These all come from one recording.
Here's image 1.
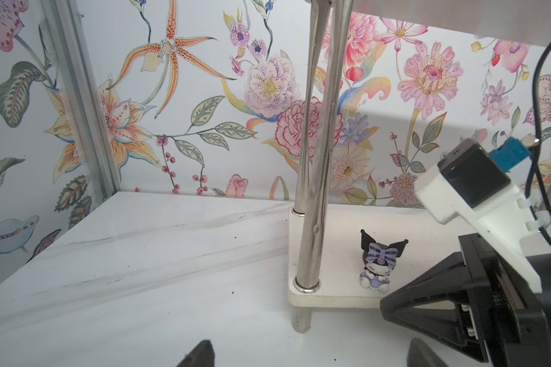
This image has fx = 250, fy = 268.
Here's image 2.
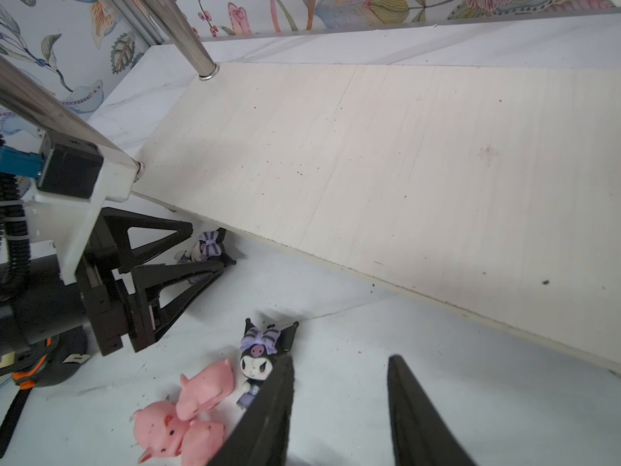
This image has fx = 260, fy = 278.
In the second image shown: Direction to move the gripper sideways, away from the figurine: right.
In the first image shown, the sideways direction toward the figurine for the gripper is right.
